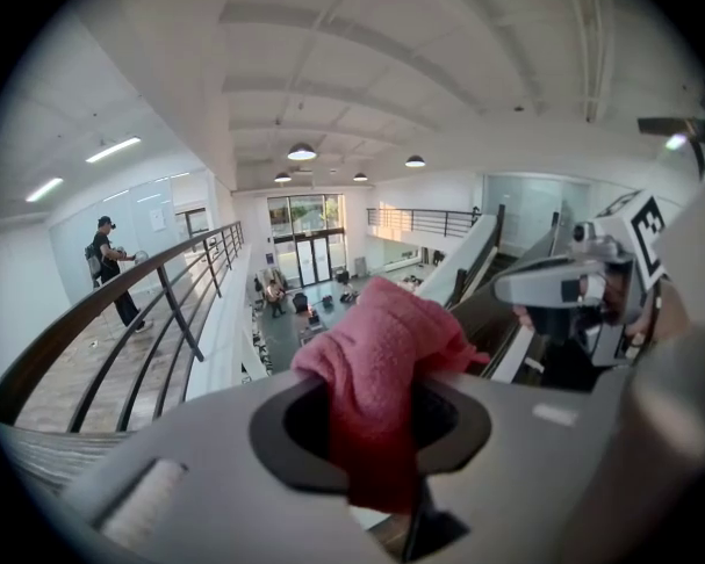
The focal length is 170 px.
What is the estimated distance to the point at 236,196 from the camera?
5375mm

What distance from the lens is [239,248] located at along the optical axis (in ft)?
16.579

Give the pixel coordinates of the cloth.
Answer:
(383, 367)

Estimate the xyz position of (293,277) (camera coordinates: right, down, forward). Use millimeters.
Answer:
(-2740, -178, 7871)

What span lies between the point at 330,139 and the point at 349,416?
21.458ft

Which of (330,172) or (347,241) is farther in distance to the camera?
(347,241)

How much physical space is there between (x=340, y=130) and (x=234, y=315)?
204.05 inches

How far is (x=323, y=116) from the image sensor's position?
129.38 inches

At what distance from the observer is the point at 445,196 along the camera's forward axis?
190.69 inches

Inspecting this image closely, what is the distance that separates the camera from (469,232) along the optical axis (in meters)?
3.153

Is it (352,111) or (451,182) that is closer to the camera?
(352,111)

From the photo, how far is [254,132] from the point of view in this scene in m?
3.398

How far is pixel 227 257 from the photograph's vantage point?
9.630 ft

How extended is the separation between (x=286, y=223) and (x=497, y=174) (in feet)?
26.625

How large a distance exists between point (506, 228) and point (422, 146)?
384.4 centimetres

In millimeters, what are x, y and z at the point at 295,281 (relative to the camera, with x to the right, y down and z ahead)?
(-2663, -18, 7982)

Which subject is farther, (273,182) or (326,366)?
(273,182)

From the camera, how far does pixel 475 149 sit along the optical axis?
3194 mm
